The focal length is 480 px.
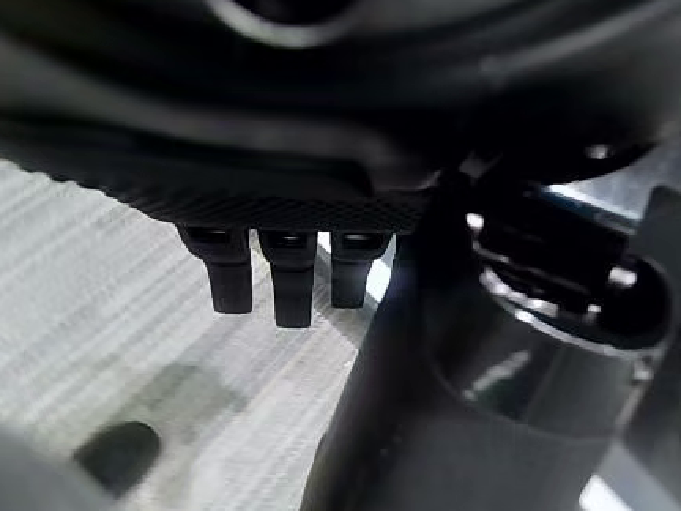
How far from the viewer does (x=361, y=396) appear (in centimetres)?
7.2

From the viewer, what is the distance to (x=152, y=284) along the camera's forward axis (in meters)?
0.557

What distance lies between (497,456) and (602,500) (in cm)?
55.9

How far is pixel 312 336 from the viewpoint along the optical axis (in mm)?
604

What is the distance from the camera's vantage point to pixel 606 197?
58 millimetres

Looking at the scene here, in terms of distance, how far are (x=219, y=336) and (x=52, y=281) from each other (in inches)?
7.25

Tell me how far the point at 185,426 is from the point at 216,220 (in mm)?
503

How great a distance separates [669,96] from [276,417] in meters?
0.558

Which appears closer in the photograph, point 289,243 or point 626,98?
point 626,98

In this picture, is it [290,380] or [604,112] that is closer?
[604,112]

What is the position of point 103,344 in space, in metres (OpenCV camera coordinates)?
(-0.259, 0.098, 0.519)

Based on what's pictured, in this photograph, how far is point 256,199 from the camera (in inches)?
2.82

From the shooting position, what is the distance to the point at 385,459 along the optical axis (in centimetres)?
6.7

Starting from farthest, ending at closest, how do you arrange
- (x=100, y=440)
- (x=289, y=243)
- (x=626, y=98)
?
(x=100, y=440) > (x=289, y=243) > (x=626, y=98)

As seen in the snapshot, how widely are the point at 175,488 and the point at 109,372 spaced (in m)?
0.144

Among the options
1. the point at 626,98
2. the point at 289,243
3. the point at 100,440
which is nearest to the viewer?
the point at 626,98

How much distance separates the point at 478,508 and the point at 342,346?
55.7cm

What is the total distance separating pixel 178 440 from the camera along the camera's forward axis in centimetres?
51.2

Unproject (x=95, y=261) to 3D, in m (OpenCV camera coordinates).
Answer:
(-0.274, 0.008, 0.544)

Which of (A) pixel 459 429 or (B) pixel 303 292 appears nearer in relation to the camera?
(A) pixel 459 429

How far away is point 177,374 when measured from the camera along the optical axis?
534 mm

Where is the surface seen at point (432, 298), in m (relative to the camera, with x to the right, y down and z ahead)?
(0.012, 0.006, 0.061)

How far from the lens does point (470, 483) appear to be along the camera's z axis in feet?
0.204
